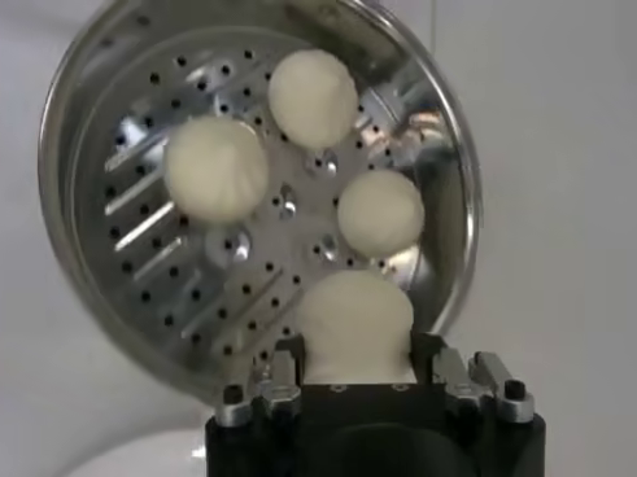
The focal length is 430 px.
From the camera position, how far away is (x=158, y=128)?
31.4cm

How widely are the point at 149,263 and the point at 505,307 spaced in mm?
421

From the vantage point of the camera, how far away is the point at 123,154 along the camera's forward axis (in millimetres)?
303

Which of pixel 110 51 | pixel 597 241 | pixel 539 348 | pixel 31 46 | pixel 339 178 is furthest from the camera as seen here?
pixel 597 241

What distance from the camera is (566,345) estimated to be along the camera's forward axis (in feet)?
1.793

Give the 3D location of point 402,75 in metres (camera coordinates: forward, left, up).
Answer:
(0.350, -0.069, 0.133)

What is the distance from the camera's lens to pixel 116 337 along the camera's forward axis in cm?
22.6

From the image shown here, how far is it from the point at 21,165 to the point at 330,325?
1.180 feet

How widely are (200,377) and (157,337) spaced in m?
0.043

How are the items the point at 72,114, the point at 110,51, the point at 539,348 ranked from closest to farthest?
1. the point at 72,114
2. the point at 110,51
3. the point at 539,348

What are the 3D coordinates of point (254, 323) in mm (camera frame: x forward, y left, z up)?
(323, 48, -64)

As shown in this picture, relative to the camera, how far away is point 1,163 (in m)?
0.405

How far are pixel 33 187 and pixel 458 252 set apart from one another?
389mm

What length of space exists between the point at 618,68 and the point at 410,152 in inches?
18.77

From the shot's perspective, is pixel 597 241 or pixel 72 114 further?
pixel 597 241

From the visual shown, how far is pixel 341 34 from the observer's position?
0.348 meters

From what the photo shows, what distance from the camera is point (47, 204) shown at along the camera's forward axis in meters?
0.221

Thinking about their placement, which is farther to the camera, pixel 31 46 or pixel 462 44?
pixel 462 44

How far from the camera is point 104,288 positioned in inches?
11.18

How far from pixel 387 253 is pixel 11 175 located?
352 millimetres

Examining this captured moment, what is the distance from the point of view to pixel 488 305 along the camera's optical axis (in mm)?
514

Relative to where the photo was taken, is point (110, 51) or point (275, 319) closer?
point (110, 51)

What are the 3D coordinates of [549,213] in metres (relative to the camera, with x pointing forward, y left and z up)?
(0.564, -0.313, 0.034)
